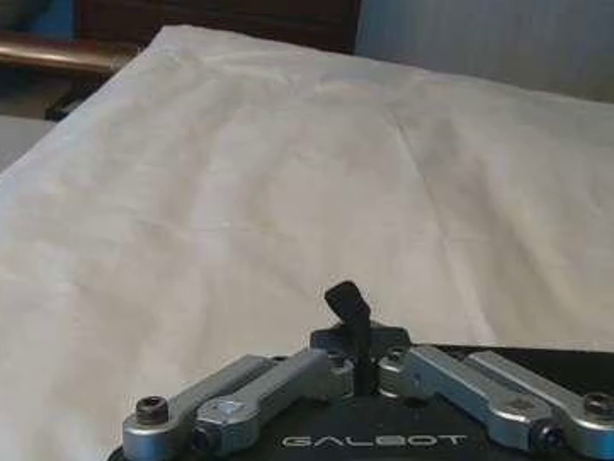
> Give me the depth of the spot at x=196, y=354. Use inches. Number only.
15.3
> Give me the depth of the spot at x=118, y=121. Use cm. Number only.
78.0
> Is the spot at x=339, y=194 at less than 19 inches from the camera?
Nope
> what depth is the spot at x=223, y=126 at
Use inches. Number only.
31.0
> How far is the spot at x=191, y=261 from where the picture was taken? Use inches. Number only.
19.3
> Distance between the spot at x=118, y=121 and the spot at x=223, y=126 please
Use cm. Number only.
12.2
